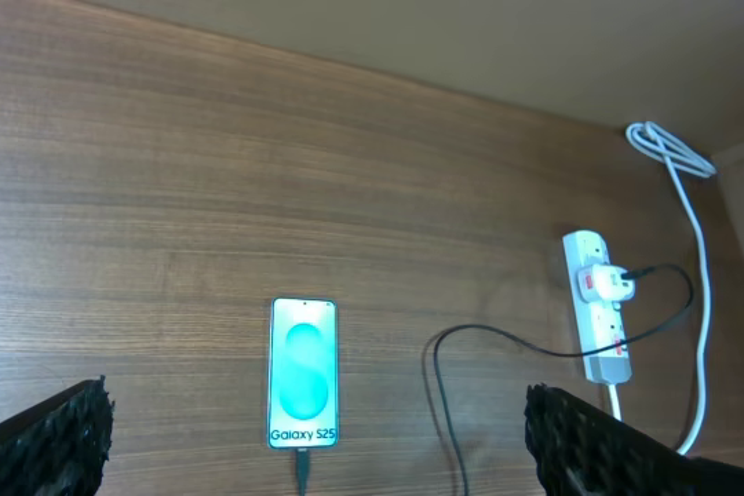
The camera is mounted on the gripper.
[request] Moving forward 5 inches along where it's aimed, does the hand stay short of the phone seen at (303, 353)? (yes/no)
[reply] yes
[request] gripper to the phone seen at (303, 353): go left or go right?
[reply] left
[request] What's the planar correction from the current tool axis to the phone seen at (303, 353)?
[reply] left by 0.9 inches and down by 8.8 inches
